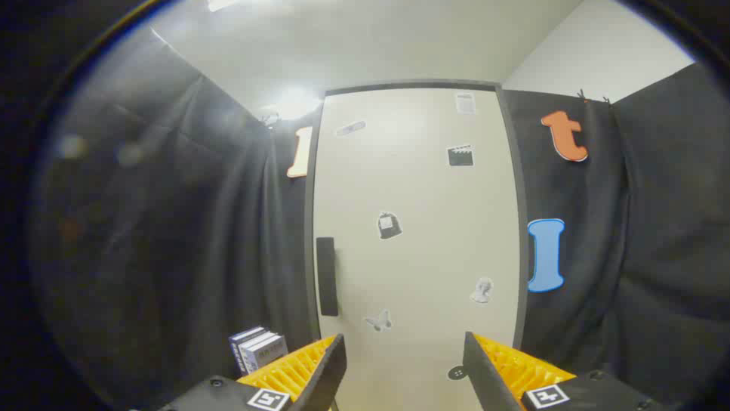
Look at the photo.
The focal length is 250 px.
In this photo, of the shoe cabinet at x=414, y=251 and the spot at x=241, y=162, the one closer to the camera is the shoe cabinet at x=414, y=251.
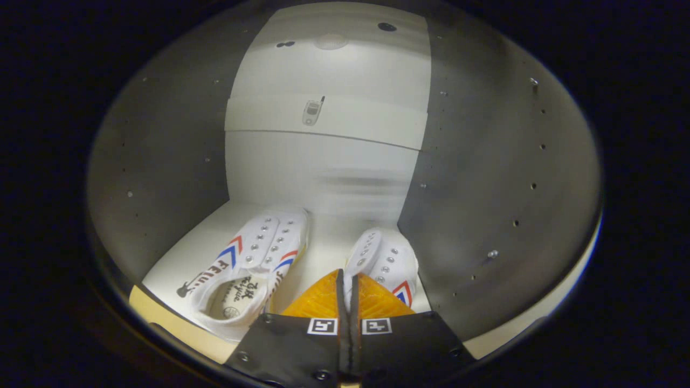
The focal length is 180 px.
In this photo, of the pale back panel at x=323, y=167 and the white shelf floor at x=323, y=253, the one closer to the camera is the white shelf floor.
